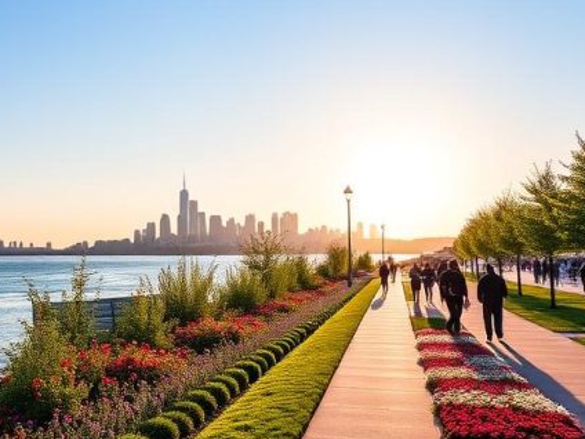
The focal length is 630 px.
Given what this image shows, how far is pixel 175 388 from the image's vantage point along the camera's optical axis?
11.2m

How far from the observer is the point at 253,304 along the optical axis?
2560 cm

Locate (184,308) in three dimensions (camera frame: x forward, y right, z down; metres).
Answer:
(20.10, -3.56, 2.81)

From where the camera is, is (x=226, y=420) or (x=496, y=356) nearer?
(x=226, y=420)

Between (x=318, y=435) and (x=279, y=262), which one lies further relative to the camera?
(x=279, y=262)

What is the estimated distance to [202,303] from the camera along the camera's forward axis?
67.9 ft

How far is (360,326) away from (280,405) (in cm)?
1207

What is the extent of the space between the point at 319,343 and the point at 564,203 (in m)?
11.3

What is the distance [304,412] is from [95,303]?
8336 mm

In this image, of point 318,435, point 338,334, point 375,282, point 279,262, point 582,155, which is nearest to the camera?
point 318,435

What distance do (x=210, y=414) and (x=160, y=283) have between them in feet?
34.3

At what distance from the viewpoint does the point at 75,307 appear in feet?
43.3

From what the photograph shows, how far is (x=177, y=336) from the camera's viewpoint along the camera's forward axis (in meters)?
17.1

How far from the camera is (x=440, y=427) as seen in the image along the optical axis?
9369 millimetres

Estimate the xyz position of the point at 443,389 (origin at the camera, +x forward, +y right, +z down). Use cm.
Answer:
(1122, 241, 280)

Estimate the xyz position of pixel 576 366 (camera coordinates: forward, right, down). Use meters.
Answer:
(14.64, 5.84, 3.06)

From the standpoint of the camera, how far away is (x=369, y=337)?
19133 millimetres

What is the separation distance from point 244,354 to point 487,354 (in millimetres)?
5447

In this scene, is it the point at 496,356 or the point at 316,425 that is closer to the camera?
the point at 316,425

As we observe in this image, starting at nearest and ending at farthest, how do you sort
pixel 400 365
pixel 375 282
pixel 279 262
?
pixel 400 365, pixel 279 262, pixel 375 282

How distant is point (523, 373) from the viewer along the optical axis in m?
13.7

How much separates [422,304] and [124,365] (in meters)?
21.0

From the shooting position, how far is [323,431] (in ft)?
29.7
